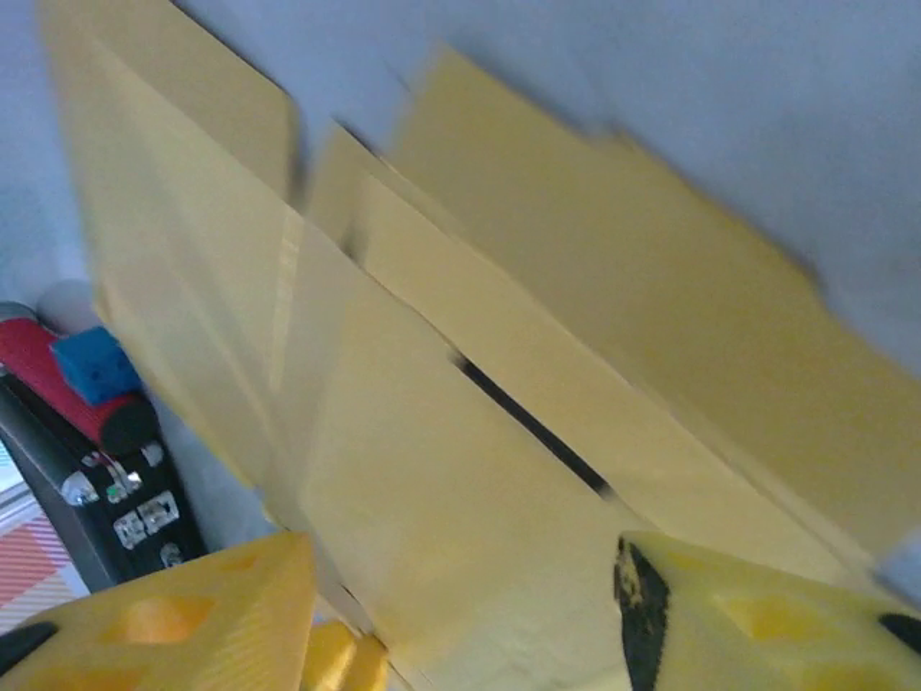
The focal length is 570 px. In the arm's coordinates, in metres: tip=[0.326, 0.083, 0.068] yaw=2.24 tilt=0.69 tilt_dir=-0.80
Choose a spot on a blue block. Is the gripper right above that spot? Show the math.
Blue block: at (94, 363)
Where the gripper would land: (621, 399)
Gap right in the image ≈ -0.332 m
Gap up in the image ≈ -0.107 m, after correcting for the viewing angle (in raw pixels, the point is above the landing spot)
Image right, in the arm's axes = (cos(yaw), sin(yaw)) = (cos(2.24), sin(2.24)) = (-0.620, 0.784)
Image up, in the arm's axes = (-sin(yaw), cos(yaw)) = (-0.784, -0.620)
Move = gap right * image right + gap up * image up = -0.332 * (-0.620, 0.784) + (-0.107) * (-0.784, -0.620) = (0.290, -0.194) m
New position = tip + move = (0.326, 0.083) + (0.290, -0.194) = (0.616, -0.111) m
Length of the move = sqrt(0.290^2 + (-0.194)^2) = 0.349 m
Lined up (within 0.02 m)? 0.349 >= 0.02, so no
